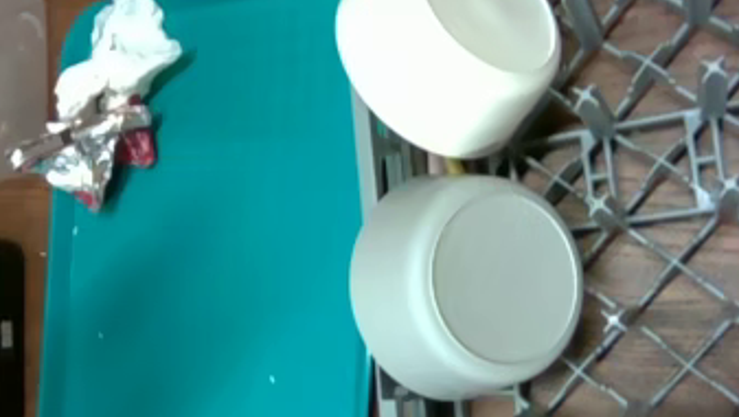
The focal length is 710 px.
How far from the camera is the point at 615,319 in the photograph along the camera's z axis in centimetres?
39.9

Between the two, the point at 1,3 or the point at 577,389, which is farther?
the point at 1,3

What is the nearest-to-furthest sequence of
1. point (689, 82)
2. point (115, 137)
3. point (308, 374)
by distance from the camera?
point (689, 82), point (308, 374), point (115, 137)

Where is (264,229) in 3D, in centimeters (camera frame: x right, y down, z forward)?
(-7.7, 1.6, 51.1)

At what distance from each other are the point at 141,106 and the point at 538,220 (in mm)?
332

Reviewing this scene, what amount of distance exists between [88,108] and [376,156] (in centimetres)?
29.6

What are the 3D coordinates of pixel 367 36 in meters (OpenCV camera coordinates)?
(-0.002, -0.082, 0.352)

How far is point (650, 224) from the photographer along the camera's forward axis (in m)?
0.405

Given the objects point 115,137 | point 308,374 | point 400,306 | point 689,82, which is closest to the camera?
point 400,306

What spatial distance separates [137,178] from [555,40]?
1.138 feet

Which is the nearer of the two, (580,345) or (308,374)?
(580,345)

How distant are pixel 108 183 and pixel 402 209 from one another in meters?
0.328

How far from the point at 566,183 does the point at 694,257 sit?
0.076m

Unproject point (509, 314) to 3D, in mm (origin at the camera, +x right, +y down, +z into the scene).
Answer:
(65, 50, 338)

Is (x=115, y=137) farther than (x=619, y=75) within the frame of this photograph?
Yes

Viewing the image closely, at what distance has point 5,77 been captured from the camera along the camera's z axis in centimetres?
57.5

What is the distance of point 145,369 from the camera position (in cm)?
54.2

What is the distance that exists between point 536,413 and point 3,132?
462 mm

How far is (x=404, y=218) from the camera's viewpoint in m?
0.342

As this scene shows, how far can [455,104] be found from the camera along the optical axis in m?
0.348

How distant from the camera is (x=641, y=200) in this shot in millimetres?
408

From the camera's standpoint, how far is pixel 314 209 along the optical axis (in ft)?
1.628

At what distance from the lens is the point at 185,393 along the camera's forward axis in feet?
1.715
